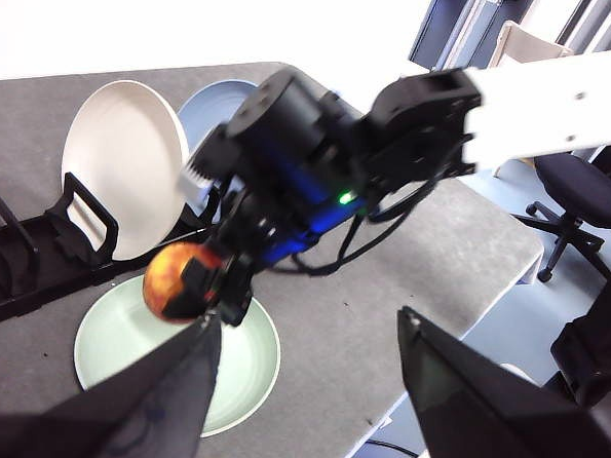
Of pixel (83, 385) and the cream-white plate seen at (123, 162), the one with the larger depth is the cream-white plate seen at (123, 162).
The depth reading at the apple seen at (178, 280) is 33 cm.
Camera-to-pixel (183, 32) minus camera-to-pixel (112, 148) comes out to 39 cm.
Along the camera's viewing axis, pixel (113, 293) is 50 cm out.
